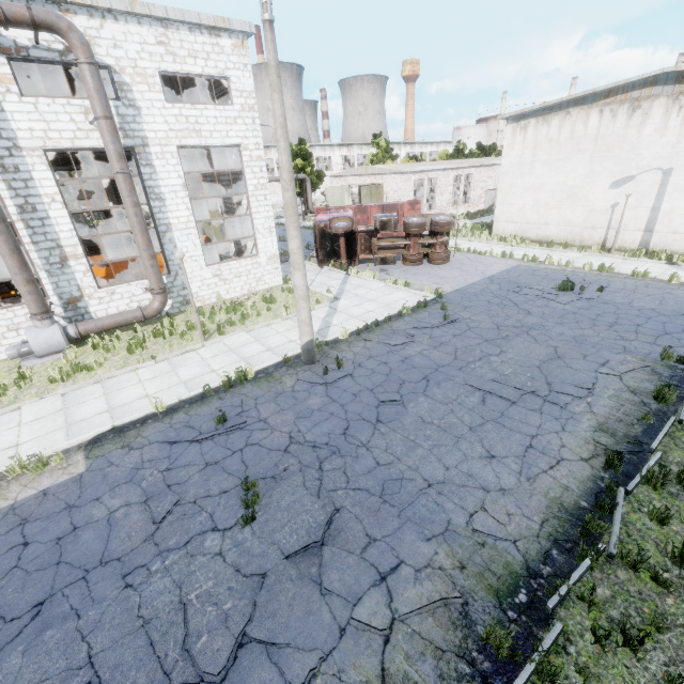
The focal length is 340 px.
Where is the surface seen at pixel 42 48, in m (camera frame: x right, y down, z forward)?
(-9.81, -9.60, 11.20)

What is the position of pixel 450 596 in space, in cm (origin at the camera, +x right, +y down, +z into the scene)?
(154, 362, 486)

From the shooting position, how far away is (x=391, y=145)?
71938 mm

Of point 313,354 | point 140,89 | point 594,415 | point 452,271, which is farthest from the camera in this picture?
point 452,271

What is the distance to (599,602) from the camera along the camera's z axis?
181 inches

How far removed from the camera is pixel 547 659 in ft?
13.9

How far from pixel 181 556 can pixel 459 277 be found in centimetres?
1712

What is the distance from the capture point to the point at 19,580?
218 inches

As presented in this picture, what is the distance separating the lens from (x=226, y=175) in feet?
66.0

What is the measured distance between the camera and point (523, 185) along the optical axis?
78.5 feet

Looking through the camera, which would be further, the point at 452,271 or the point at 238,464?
the point at 452,271

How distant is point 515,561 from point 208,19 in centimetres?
1970

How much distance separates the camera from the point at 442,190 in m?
36.1

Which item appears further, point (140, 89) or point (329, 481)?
point (140, 89)

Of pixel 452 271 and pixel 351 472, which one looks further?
pixel 452 271

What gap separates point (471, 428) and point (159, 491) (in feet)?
22.7

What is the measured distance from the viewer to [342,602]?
4965 millimetres

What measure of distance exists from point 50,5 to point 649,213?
28236 mm

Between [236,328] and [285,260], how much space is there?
424 inches

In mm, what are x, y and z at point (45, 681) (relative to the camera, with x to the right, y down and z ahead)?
(-3801, 4349, 4383)

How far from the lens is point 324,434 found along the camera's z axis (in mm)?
8148

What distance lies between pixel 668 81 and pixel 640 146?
2.85 metres

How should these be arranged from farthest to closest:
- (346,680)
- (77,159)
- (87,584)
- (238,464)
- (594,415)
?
1. (77,159)
2. (594,415)
3. (238,464)
4. (87,584)
5. (346,680)
